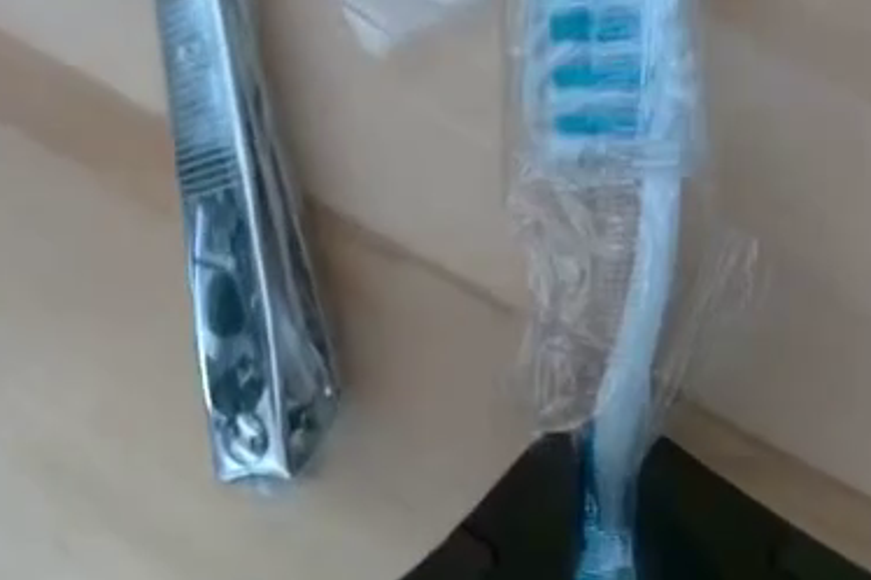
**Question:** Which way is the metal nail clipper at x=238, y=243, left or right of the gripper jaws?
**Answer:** Left.

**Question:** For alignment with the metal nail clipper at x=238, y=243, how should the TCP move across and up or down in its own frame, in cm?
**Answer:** Left by 5.2cm, then up by 3.2cm.

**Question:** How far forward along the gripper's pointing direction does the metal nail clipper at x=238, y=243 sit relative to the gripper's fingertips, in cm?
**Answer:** 0.8cm.

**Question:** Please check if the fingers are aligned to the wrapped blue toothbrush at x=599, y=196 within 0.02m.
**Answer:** No.

